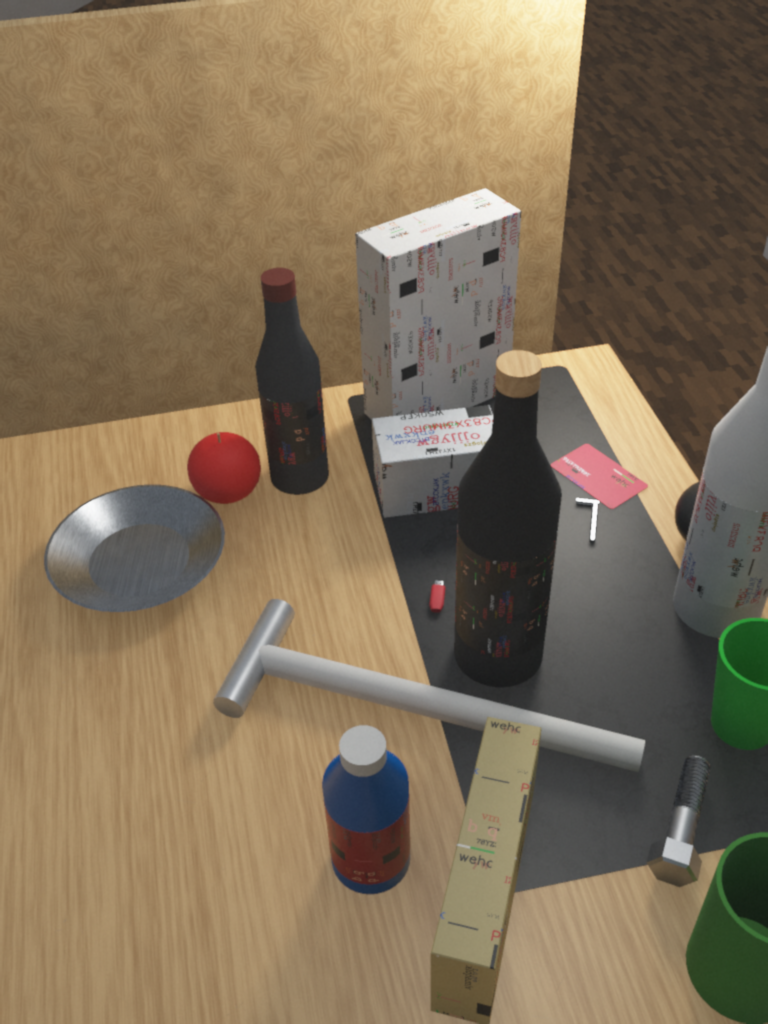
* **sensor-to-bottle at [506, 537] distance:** 30 inches.
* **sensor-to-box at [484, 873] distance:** 26 inches.
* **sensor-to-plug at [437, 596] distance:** 37 inches.
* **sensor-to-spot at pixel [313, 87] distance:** 46 inches.
